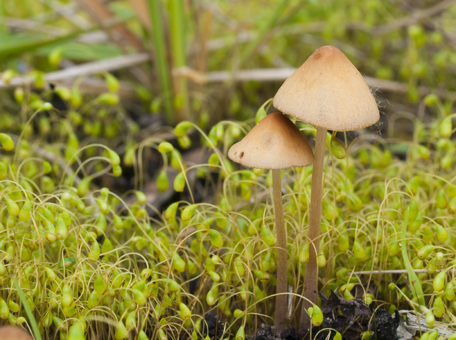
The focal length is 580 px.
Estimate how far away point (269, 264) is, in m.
0.103
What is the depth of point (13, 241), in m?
0.101
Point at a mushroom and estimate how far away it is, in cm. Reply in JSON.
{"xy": [325, 110], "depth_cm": 8.5}
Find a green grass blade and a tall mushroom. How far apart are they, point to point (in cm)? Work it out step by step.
Green grass blade: at (408, 266), depth ≈ 9.8 cm
Tall mushroom: at (276, 157), depth ≈ 8.7 cm
Difference in the image plane ≈ 3.0 cm
Depth difference = 9.8 - 8.7 = 1.1 cm
Total distance = √(difference in the image plane² + depth difference²) = √(3.0² + 1.1²) = 3.2 cm
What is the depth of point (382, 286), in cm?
10.9
